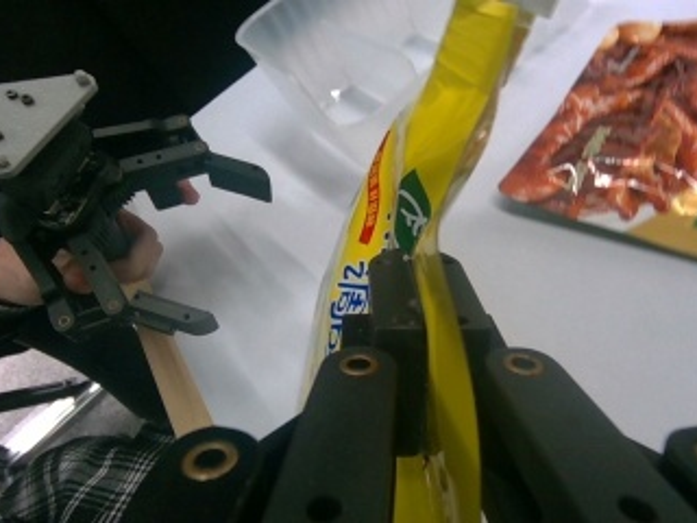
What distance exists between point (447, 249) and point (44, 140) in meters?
0.211

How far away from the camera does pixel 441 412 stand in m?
0.073

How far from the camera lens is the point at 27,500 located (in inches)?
13.39

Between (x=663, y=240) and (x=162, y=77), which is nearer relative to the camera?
(x=663, y=240)

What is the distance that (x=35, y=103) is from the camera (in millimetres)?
231

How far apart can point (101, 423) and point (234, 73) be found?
100.8 centimetres

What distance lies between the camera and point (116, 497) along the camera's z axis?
315 millimetres

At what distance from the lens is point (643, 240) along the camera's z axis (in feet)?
0.707

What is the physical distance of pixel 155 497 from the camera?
0.050 meters

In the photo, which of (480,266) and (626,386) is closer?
(626,386)

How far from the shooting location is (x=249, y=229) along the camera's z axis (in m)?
0.363

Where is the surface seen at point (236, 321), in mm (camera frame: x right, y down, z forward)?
(-72, 39, 312)

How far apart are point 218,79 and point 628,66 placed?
1208 millimetres

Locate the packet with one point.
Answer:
[443,164]

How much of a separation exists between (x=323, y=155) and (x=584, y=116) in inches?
7.49

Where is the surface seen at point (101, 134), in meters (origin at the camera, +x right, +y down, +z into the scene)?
(-0.139, -0.072, 0.272)

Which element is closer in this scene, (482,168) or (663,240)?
(663,240)

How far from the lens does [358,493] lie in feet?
0.159
